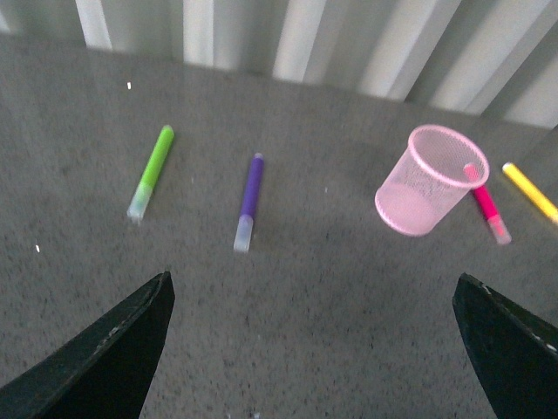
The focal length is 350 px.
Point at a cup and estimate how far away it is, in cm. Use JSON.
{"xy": [429, 181], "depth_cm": 34.8}
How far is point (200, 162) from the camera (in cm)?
41.7
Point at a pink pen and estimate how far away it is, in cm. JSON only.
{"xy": [485, 201], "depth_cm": 47.2}
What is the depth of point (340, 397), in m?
0.28
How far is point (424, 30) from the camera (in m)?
0.51
